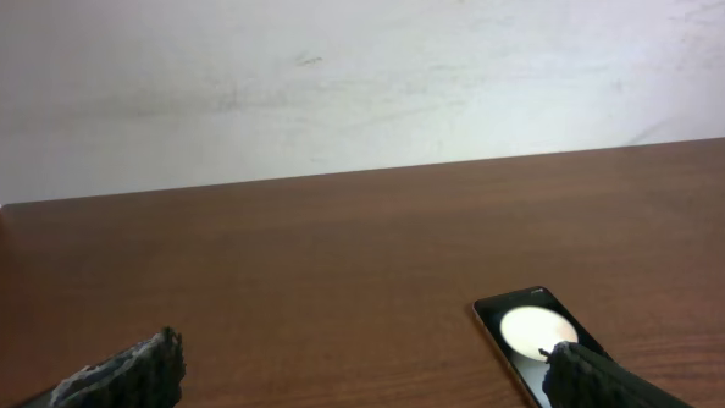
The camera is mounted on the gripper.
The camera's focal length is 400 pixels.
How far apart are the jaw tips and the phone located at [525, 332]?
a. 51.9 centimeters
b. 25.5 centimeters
b
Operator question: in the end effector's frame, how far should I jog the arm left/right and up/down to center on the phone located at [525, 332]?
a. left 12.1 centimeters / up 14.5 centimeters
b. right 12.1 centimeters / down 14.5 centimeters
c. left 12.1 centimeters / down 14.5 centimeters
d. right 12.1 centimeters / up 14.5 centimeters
b
